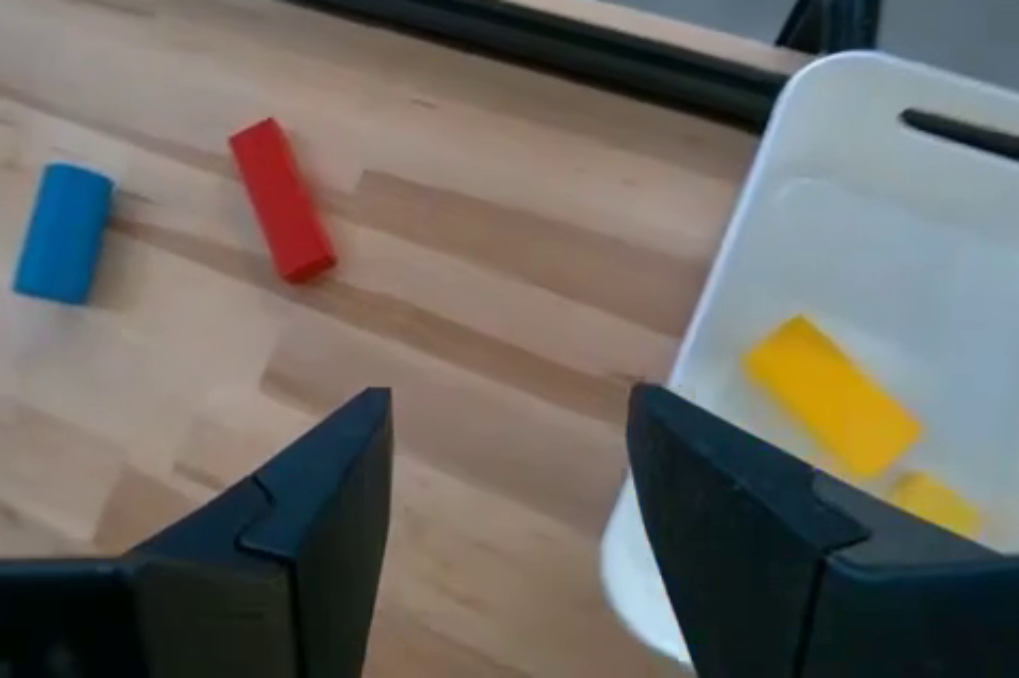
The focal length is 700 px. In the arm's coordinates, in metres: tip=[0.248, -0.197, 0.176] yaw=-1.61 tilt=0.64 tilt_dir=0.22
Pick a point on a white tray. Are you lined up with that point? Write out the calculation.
White tray: at (940, 249)
Going straight down, the gripper lands at: (559, 453)
Error right in the picture ≈ 0.159 m
Error up in the picture ≈ 0.082 m
Picture right, in the arm's axes = (cos(yaw), sin(yaw)) = (cos(-1.61), sin(-1.61)) = (-0.039, -0.999)
Picture up, in the arm's axes = (-sin(yaw), cos(yaw)) = (0.999, -0.039)
Move = error right * picture right + error up * picture up = 0.159 * (-0.039, -0.999) + 0.082 * (0.999, -0.039) = (0.076, -0.162) m
Goal = tip + move = (0.248, -0.197) + (0.076, -0.162) = (0.324, -0.359) m
Length of the move = sqrt(0.076^2 + (-0.162)^2) = 0.179 m
Lined up (within 0.02 m)? 0.179 >= 0.02, so no
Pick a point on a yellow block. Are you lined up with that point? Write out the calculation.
Yellow block: at (797, 364)
Going straight down, the gripper lands at: (559, 453)
Error right in the picture ≈ 0.094 m
Error up in the picture ≈ 0.034 m
Picture right, in the arm's axes = (cos(yaw), sin(yaw)) = (cos(-1.61), sin(-1.61)) = (-0.039, -0.999)
Picture up, in the arm's axes = (-sin(yaw), cos(yaw)) = (0.999, -0.039)
Move = error right * picture right + error up * picture up = 0.094 * (-0.039, -0.999) + 0.034 * (0.999, -0.039) = (0.030, -0.095) m
Goal = tip + move = (0.248, -0.197) + (0.030, -0.095) = (0.278, -0.292) m
Length of the move = sqrt(0.030^2 + (-0.095)^2) = 0.100 m
Lined up (within 0.02 m)? 0.100 >= 0.02, so no
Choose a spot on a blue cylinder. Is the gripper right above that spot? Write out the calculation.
Blue cylinder: at (56, 270)
Going straight down, the gripper lands at: (559, 453)
Error right in the picture ≈ -0.224 m
Error up in the picture ≈ 0.080 m
Picture right, in the arm's axes = (cos(yaw), sin(yaw)) = (cos(-1.61), sin(-1.61)) = (-0.039, -0.999)
Picture up, in the arm's axes = (-sin(yaw), cos(yaw)) = (0.999, -0.039)
Move = error right * picture right + error up * picture up = -0.224 * (-0.039, -0.999) + 0.080 * (0.999, -0.039) = (0.089, 0.221) m
Goal = tip + move = (0.248, -0.197) + (0.089, 0.221) = (0.337, 0.024) m
Length of the move = sqrt(0.089^2 + 0.221^2) = 0.238 m
Lined up (within 0.02 m)? 0.238 >= 0.02, so no
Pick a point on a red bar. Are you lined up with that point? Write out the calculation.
Red bar: at (290, 219)
Going straight down, the gripper lands at: (559, 453)
Error right in the picture ≈ -0.117 m
Error up in the picture ≈ 0.103 m
Picture right, in the arm's axes = (cos(yaw), sin(yaw)) = (cos(-1.61), sin(-1.61)) = (-0.039, -0.999)
Picture up, in the arm's axes = (-sin(yaw), cos(yaw)) = (0.999, -0.039)
Move = error right * picture right + error up * picture up = -0.117 * (-0.039, -0.999) + 0.103 * (0.999, -0.039) = (0.107, 0.113) m
Goal = tip + move = (0.248, -0.197) + (0.107, 0.113) = (0.355, -0.084) m
Length of the move = sqrt(0.107^2 + 0.113^2) = 0.156 m
Lined up (within 0.02 m)? 0.156 >= 0.02, so no
